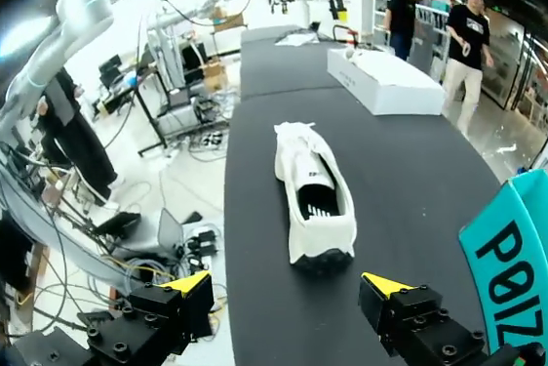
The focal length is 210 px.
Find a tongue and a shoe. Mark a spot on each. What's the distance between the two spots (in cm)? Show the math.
Tongue: at (310, 173), depth ≈ 28.1 cm
Shoe: at (323, 226), depth ≈ 21.3 cm
Offset in the image plane ≈ 6.6 cm
Depth offset = 28.1 - 21.3 = 6.8 cm
Distance = √(offset in the image plane² + depth offset²) = √(6.6² + 6.8²) = 9.5 cm
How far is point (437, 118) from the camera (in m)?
0.502
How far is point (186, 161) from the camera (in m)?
1.625
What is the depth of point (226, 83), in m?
2.474
